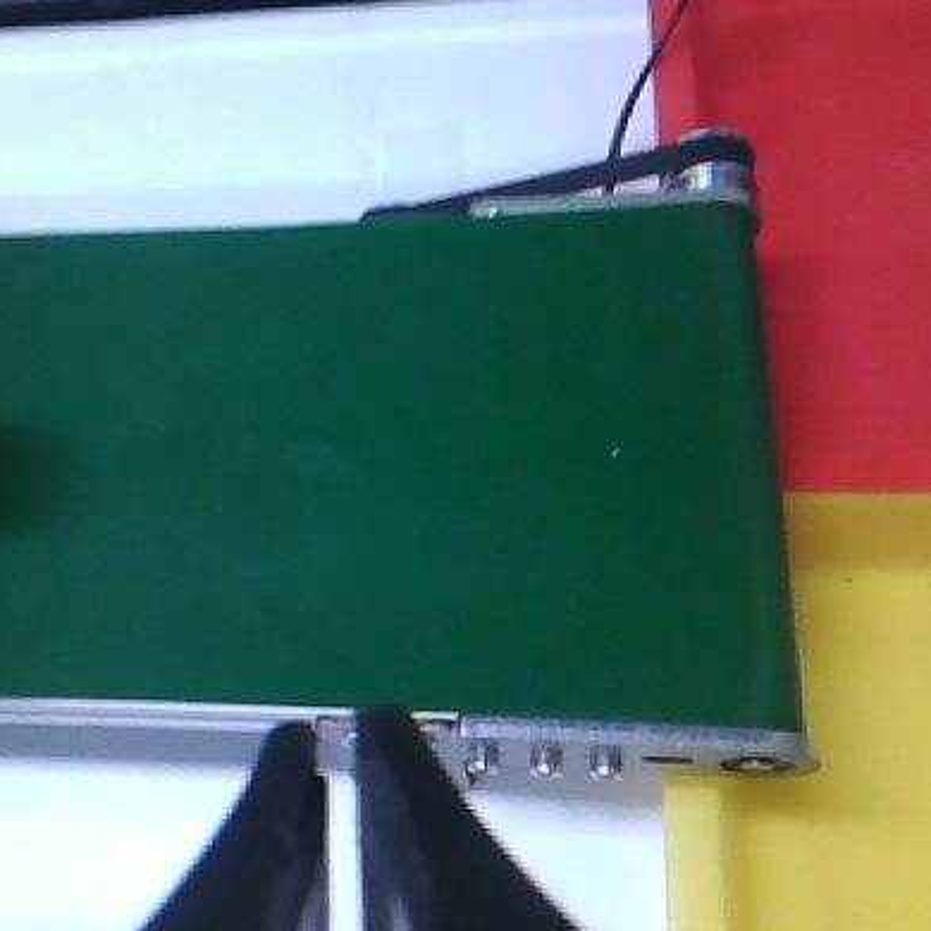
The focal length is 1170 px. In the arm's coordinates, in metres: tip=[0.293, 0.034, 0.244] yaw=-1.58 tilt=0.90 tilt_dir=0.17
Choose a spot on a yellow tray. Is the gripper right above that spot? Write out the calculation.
Yellow tray: pixel (886, 915)
Going straight down, the gripper lands at: (380, 839)
Offset right in the image ≈ 0.089 m
Offset up in the image ≈ 0.022 m, ignoring height (the point only appears below the landing spot because of the viewpoint)
Image right, in the arm's axes = (cos(yaw), sin(yaw)) = (cos(-1.58), sin(-1.58)) = (-0.009, -1.000)
Image up, in the arm's axes = (-sin(yaw), cos(yaw)) = (1.000, -0.009)
Move = offset right × image right + offset up × image up = 0.089 × (-0.009, -1.000) + 0.022 × (1.000, -0.009) = (0.021, -0.089) m
Goal = tip + move = (0.293, 0.034) + (0.021, -0.089) = (0.314, -0.055) m
Distance to move = √(0.021² + (-0.089)²) = 0.091 m
Lined up (within 0.02 m)? 0.091 ≥ 0.02, so no
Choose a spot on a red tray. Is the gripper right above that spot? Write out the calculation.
Red tray: pixel (913, 87)
Going straight down, the gripper lands at: (380, 839)
Offset right in the image ≈ 0.158 m
Offset up in the image ≈ 0.284 m
Image right, in the arm's axes = (cos(yaw), sin(yaw)) = (cos(-1.58), sin(-1.58)) = (-0.009, -1.000)
Image up, in the arm's axes = (-sin(yaw), cos(yaw)) = (1.000, -0.009)
Move = offset right × image right + offset up × image up = 0.158 × (-0.009, -1.000) + 0.284 × (1.000, -0.009) = (0.283, -0.161) m
Goal = tip + move = (0.293, 0.034) + (0.283, -0.161) = (0.576, -0.127) m
Distance to move = √(0.283² + (-0.161)²) = 0.326 m
Lined up (within 0.02 m)? 0.326 ≥ 0.02, so no
